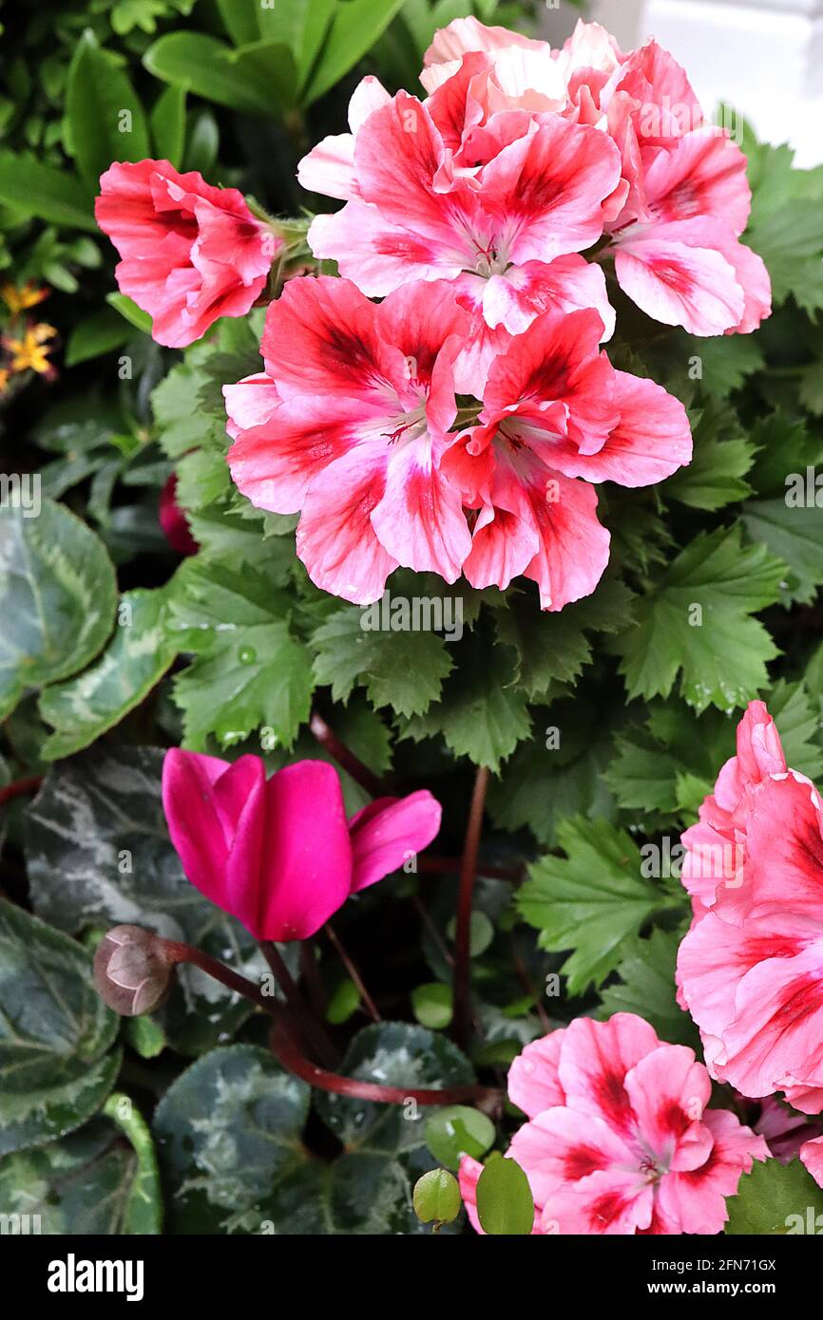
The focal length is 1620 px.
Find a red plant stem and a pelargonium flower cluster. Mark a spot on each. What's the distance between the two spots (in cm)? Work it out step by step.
Red plant stem: pixel (305, 1065), depth ≈ 32.5 cm
Pelargonium flower cluster: pixel (461, 309), depth ≈ 25.2 cm
Difference across the image ≈ 13.9 cm
Depth difference = 32.5 - 25.2 = 7.3 cm
Distance = √(difference across the image² + depth difference²) = √(13.9² + 7.3²) = 15.7 cm
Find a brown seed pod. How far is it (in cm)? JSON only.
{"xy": [132, 971], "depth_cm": 29.0}
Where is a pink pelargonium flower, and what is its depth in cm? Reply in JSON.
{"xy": [355, 430], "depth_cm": 26.7}
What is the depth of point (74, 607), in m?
0.406
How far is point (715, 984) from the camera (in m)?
0.254
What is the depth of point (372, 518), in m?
0.258
